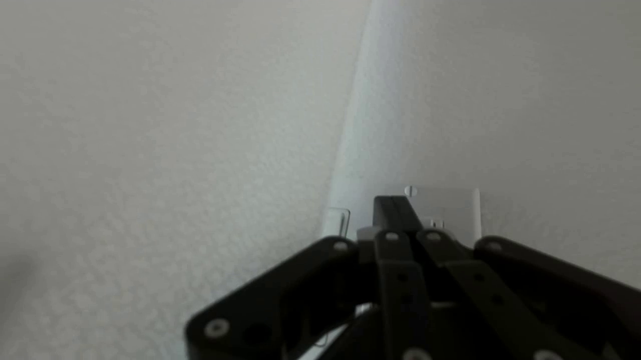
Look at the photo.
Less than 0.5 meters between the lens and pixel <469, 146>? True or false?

True

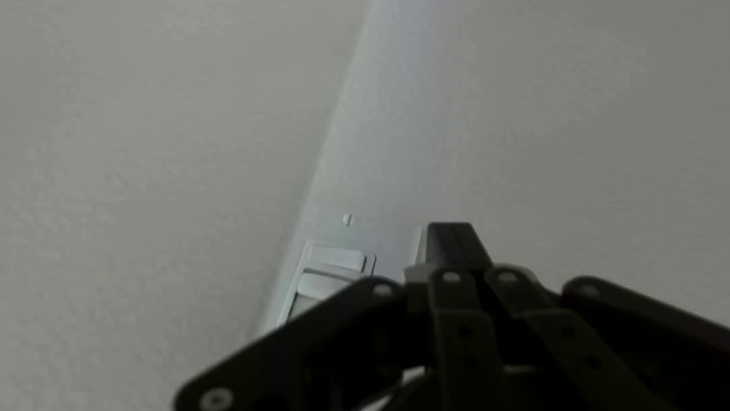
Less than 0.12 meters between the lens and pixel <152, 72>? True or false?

False

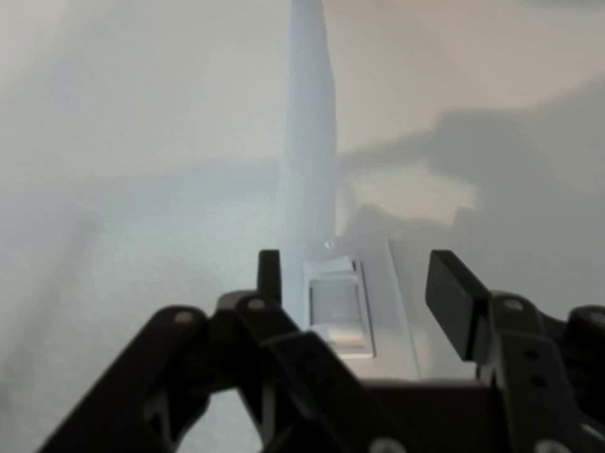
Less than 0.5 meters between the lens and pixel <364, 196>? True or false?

True

